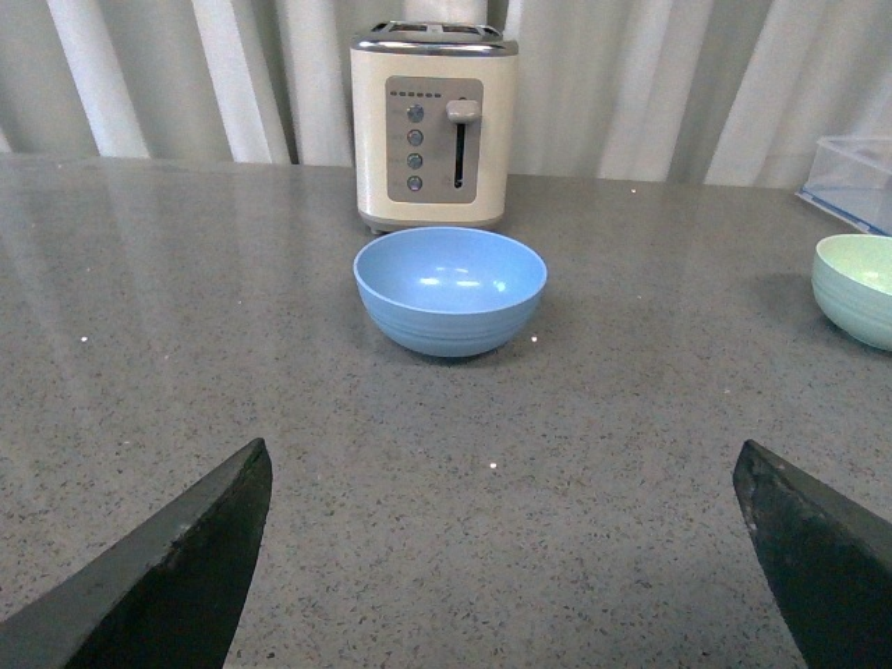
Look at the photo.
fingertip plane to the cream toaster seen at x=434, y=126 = 44 cm
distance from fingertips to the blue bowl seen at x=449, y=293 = 35 cm
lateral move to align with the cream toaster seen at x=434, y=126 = left 2 cm
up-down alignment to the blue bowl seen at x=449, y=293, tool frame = down 12 cm
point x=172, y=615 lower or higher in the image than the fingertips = lower
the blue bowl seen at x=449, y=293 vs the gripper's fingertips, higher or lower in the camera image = higher
